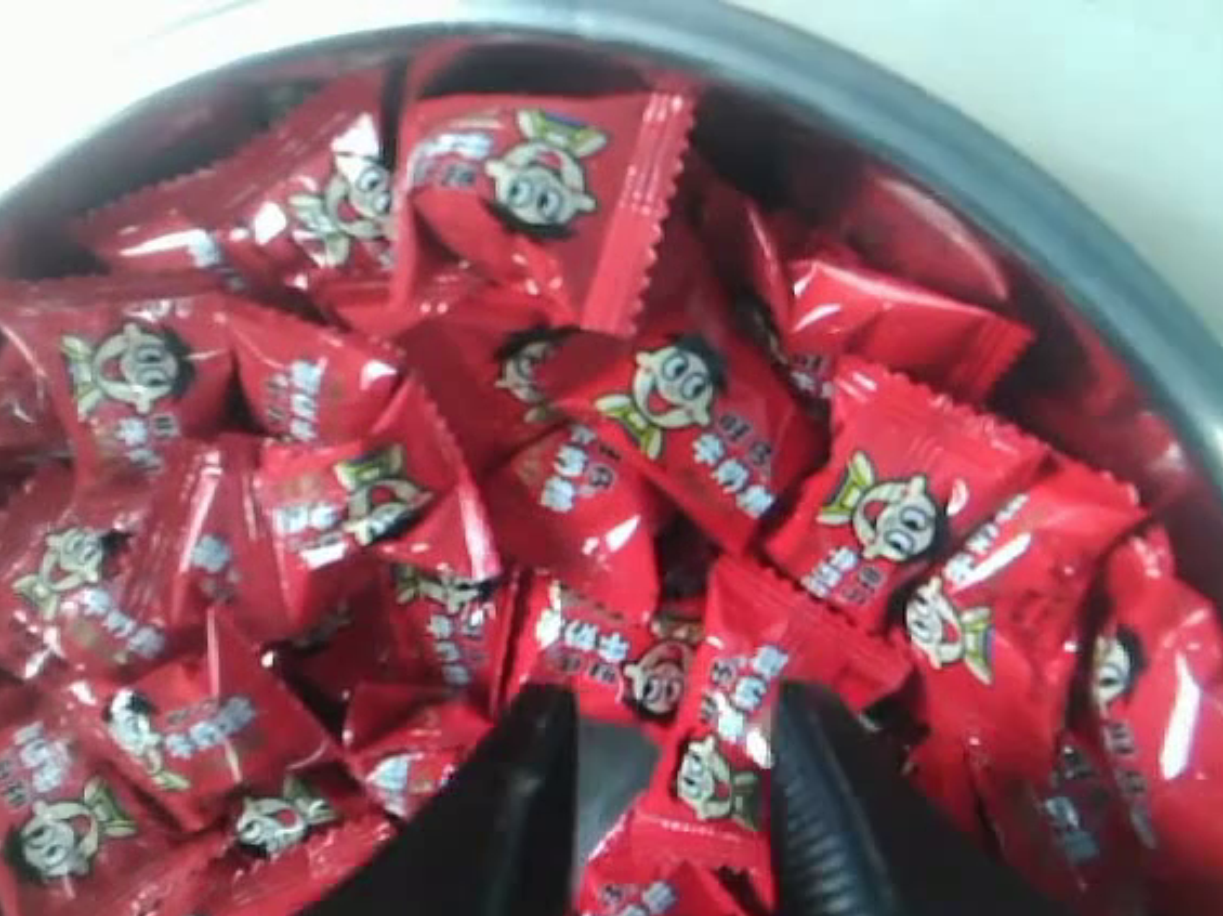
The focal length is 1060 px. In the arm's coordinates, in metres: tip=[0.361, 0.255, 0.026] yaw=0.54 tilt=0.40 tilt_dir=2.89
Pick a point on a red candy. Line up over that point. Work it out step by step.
Red candy: pixel (923, 466)
Where the gripper would land: (723, 701)
Offset right in the image ~ 0.025 m
Offset up in the image ~ 0.033 m
Image right, in the arm's axes = (cos(yaw), sin(yaw)) = (cos(0.54), sin(0.54)) = (0.858, 0.514)
Image up, in the arm's axes = (-sin(yaw), cos(yaw)) = (-0.514, 0.858)
Move = offset right * image right + offset up * image up = 0.025 * (0.858, 0.514) + 0.033 * (-0.514, 0.858) = (0.004, 0.041) m
New position = tip + move = (0.361, 0.255) + (0.004, 0.041) = (0.365, 0.296) m
Length of the move = sqrt(0.004**2 + 0.041**2) = 0.041 m
Lined up already (within 0.02 m)? 0.041 >= 0.02, so no
